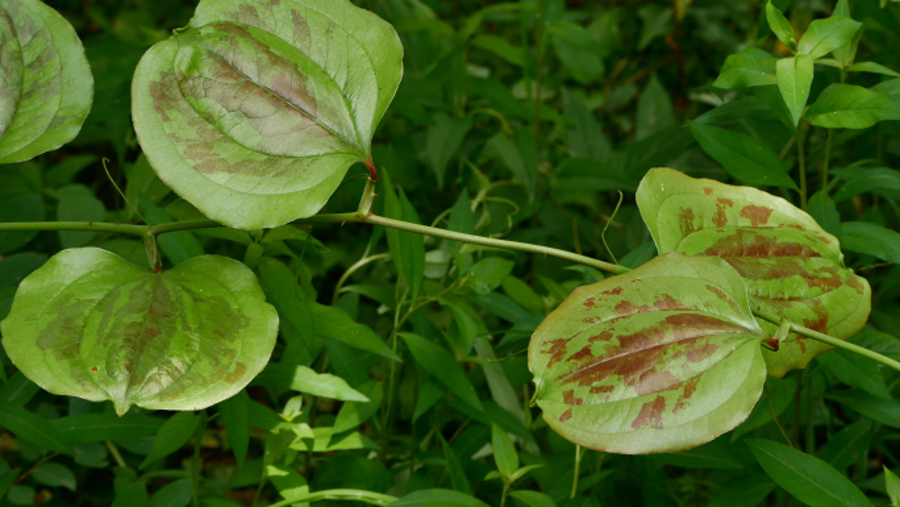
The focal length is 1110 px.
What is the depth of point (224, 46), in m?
0.374
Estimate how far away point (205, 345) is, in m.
0.364
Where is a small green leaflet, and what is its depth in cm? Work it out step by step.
Location: (649, 358)
Edges: (536, 393), (757, 324)
Size in pixels = sqrt((757 - 536)^2 + (393 - 324)^2) = 232 px
Real size: about 7.3 cm
Distance = focal length * real size / size in pixels = 1110 * 7.3 / 232 = 34.9 cm
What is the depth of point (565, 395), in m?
0.346
